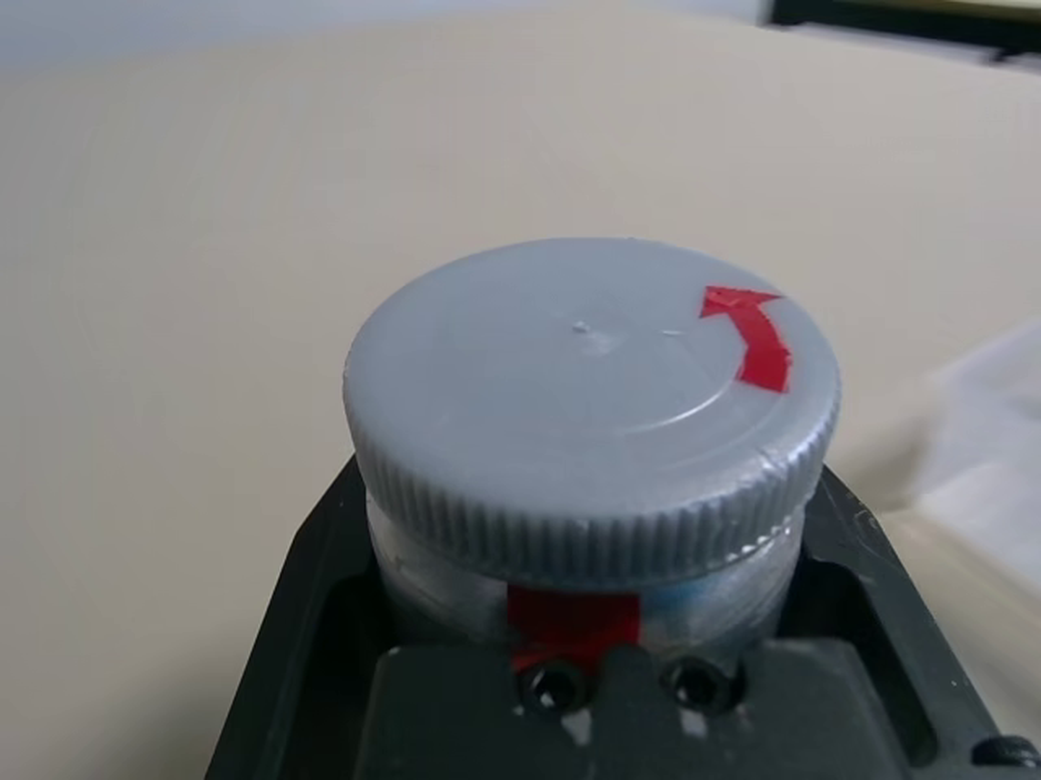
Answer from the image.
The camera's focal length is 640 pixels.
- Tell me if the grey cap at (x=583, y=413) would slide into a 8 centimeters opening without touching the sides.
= Yep
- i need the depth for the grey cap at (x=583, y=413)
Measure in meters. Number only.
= 0.066
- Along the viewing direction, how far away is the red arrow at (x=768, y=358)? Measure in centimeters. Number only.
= 7.2
